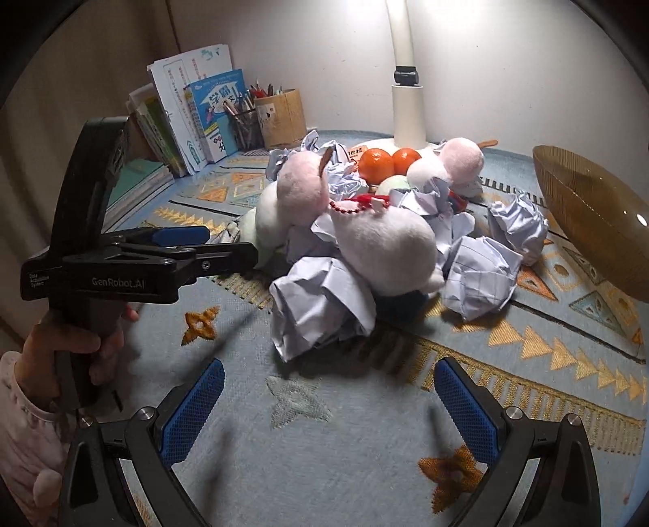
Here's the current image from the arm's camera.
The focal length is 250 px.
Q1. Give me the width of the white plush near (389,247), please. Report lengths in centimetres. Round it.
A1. About 5 cm.

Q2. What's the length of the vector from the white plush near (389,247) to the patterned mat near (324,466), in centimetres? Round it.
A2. About 11 cm apart.

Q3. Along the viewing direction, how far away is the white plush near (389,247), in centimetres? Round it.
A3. Depth: 11 cm.

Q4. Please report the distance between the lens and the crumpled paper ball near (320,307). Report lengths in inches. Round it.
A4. The depth is 5 in.

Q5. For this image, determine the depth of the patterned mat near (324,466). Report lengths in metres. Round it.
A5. About 0.10 m.

